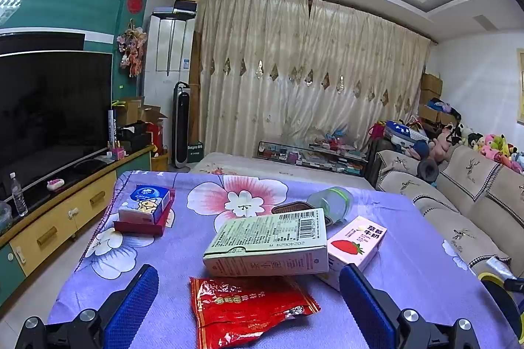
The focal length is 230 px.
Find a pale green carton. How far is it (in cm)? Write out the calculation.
Pixel: (269, 243)
Opposite edges: (203, 254), (326, 239)
Span in the image = sqrt((326 - 203)^2 + (254 - 239)^2) = 124 px
Physical span: about 11.6 cm
Depth = focal length * physical span / span in the image = 230 * 11.6 / 124 = 21.5 cm
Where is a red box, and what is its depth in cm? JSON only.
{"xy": [140, 228], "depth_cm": 26.6}
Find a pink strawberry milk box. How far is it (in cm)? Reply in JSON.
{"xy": [357, 245], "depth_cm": 23.4}
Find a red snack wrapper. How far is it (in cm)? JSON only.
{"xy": [248, 311], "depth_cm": 18.4}
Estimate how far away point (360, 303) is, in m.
0.08
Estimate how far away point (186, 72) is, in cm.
209.9
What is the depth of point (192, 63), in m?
2.18
